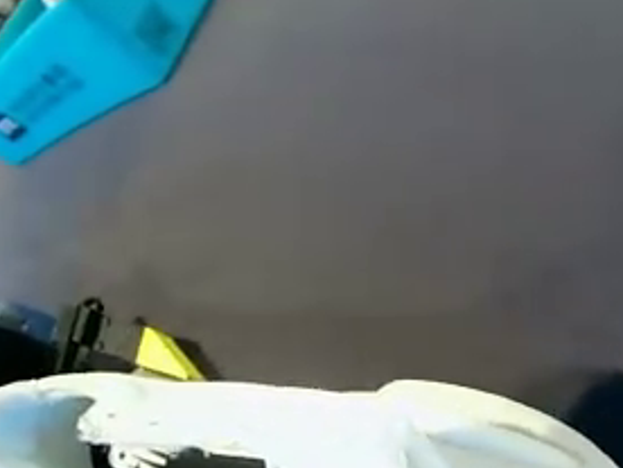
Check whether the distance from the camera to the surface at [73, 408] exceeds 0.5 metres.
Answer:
No
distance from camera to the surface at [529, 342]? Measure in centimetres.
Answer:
Roughly 18.2 centimetres
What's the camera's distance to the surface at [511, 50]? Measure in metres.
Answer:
Roughly 0.251 metres
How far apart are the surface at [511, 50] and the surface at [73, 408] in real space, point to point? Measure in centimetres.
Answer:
Roughly 30.4 centimetres
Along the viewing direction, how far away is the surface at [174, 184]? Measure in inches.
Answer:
Roughly 13.8 inches
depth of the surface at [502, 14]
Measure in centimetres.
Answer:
Roughly 26.7 centimetres
